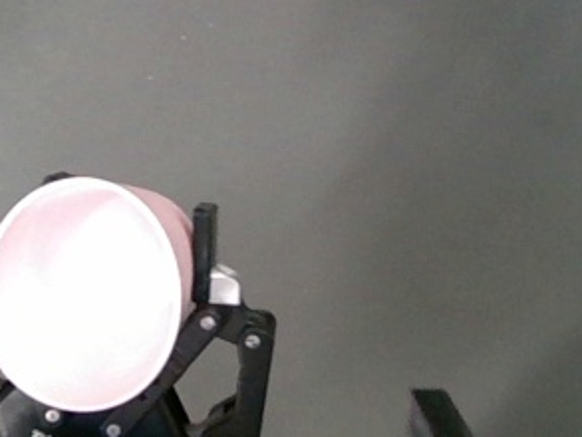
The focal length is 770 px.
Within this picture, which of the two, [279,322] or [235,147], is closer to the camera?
[235,147]

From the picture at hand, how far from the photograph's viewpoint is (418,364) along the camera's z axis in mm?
709

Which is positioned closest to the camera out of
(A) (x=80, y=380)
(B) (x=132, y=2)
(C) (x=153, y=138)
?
(A) (x=80, y=380)

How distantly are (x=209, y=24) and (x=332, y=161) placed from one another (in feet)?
0.487

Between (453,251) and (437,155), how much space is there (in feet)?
0.284

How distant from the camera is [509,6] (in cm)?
57.7

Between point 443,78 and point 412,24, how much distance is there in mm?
50

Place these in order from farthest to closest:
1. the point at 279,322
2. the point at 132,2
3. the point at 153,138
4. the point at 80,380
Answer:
the point at 279,322 → the point at 153,138 → the point at 132,2 → the point at 80,380

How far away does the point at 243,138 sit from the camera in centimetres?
62.0

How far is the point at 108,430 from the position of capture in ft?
0.995

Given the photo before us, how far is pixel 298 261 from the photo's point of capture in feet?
2.187

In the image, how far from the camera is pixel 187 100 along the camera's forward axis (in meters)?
0.607

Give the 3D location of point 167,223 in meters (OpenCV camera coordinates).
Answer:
(-0.047, 0.002, 0.290)

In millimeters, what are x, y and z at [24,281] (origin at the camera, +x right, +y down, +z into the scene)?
(-101, 24, 287)

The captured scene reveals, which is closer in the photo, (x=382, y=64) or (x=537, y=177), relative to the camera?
(x=382, y=64)

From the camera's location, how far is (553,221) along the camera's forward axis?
65.0cm

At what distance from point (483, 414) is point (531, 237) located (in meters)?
0.178

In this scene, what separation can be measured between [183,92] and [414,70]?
0.593ft

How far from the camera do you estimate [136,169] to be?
2.075 ft

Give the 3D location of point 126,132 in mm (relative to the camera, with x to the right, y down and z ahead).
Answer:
(-135, -71, 618)

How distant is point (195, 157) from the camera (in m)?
0.628

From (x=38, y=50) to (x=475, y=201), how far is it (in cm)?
37.4

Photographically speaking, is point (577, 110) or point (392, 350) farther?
point (392, 350)
